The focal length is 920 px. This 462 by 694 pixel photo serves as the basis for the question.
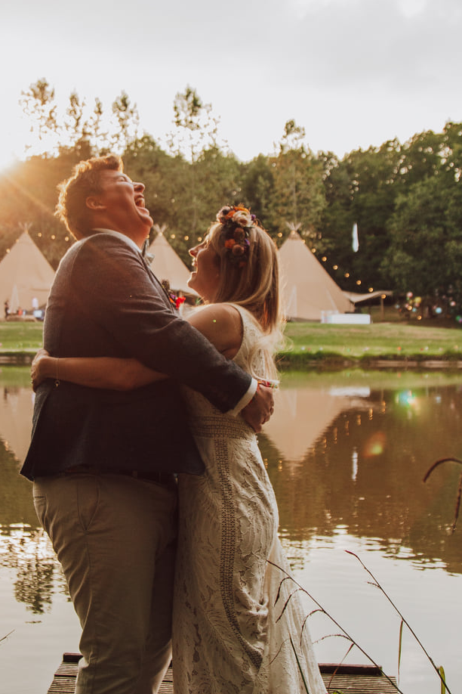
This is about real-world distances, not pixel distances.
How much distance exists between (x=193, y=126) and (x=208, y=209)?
3.46 metres

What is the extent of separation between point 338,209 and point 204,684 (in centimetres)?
4672

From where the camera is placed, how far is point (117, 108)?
36766 mm

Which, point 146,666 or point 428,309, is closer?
point 146,666

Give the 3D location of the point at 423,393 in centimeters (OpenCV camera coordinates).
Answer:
(309, 73, 1516)

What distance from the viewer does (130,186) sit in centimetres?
247

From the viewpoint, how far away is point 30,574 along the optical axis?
5186mm

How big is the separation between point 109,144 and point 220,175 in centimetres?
479

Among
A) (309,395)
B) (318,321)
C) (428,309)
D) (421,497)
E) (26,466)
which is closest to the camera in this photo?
(26,466)

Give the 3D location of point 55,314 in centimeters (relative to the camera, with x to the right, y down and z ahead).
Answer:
(-44, -8, 232)

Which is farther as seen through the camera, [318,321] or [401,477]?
[318,321]

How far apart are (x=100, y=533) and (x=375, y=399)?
12.2 metres

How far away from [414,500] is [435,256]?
30.4m

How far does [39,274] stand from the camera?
28.7 metres

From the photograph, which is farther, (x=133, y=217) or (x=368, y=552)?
(x=368, y=552)

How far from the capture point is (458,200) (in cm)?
3501

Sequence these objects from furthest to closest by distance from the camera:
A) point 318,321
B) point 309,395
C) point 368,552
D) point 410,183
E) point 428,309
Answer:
point 410,183 > point 428,309 > point 318,321 > point 309,395 > point 368,552

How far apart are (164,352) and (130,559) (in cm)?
49

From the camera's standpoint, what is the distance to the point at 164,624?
2423 mm

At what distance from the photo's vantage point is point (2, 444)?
9028 millimetres

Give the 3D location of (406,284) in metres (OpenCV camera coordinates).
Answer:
(6.99, -2.53, 37.09)

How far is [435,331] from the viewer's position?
26.9 metres

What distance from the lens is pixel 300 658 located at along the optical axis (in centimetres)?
232
